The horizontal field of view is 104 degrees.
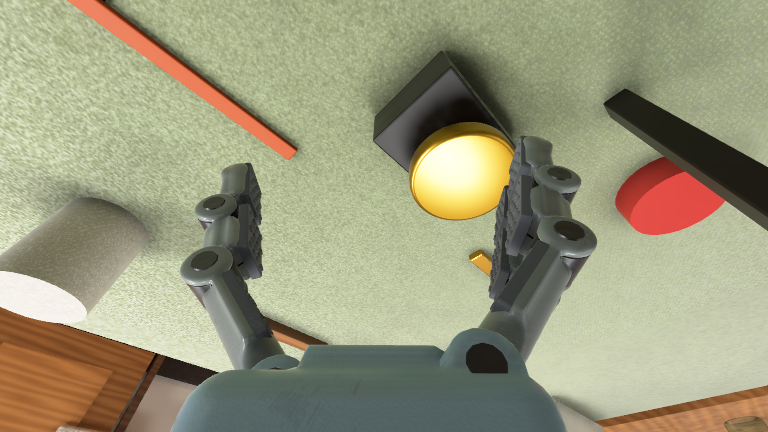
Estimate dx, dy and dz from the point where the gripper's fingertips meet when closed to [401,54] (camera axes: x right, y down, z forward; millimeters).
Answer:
(18, -131, 133)

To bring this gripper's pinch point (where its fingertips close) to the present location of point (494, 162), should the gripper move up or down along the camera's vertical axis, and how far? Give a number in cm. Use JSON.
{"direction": "up", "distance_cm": 2.4}

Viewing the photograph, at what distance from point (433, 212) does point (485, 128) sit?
8.3 centimetres

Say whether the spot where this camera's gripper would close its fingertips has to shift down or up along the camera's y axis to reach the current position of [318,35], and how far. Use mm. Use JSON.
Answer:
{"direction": "up", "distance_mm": 143}

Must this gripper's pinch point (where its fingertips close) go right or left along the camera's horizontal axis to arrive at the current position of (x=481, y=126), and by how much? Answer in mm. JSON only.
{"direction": "right", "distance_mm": 75}

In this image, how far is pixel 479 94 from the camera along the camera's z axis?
301 millimetres

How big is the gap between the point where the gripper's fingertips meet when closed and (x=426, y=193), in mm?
119

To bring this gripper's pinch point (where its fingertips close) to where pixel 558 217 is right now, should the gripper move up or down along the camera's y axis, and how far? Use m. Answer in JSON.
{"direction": "down", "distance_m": 0.019}

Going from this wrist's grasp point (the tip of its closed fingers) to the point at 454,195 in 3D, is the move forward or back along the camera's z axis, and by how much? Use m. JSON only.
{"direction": "forward", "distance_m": 0.114}

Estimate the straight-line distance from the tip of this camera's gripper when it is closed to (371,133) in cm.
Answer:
19.8

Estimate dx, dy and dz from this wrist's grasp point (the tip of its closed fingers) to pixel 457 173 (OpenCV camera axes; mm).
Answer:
(61, -16, 99)

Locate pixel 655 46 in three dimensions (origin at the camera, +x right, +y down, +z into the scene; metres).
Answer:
(0.245, -0.153, 0.272)

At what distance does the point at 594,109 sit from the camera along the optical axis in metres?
0.310

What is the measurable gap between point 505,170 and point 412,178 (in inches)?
2.94

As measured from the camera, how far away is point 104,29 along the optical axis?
10.46 inches

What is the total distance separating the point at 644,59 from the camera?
0.915ft

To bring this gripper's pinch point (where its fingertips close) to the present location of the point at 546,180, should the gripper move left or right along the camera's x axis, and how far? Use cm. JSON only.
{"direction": "right", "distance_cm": 5.7}

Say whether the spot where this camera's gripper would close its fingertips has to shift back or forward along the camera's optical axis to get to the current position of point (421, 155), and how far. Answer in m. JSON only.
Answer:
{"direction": "forward", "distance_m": 0.090}

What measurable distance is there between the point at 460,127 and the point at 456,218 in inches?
3.35

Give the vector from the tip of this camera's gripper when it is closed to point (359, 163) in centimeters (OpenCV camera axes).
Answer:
(-2.7, -4.4, 20.9)
